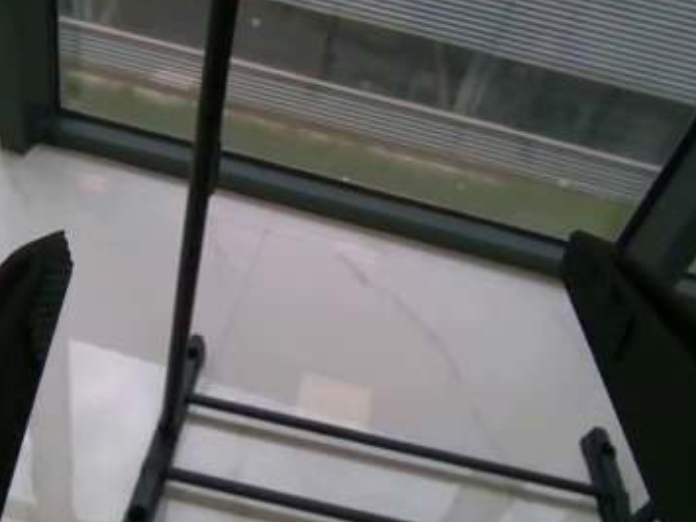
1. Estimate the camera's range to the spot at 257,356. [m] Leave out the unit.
1.116
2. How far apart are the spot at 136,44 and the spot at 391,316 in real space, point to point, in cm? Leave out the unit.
82.1
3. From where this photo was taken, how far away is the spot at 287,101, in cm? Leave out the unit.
142.4
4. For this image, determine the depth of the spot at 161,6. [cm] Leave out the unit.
132.5
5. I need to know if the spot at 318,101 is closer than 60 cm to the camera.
no
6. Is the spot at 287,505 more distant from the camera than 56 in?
no
